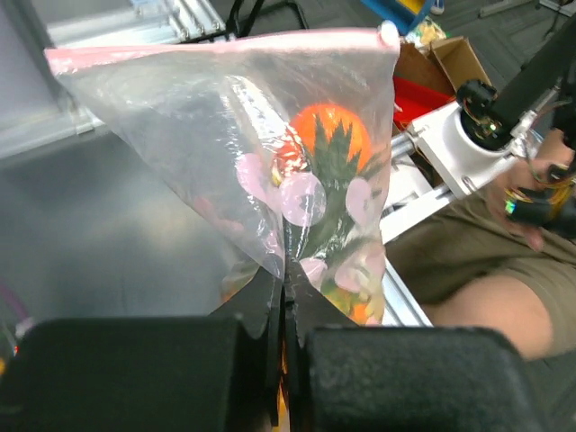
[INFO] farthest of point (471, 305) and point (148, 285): point (471, 305)
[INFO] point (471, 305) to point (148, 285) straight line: 18.8 in
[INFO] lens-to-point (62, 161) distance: 18.9 in
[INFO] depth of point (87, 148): 19.5 in
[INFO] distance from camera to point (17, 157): 18.5 in
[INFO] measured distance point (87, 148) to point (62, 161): 1.4 in
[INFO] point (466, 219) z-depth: 24.0 in
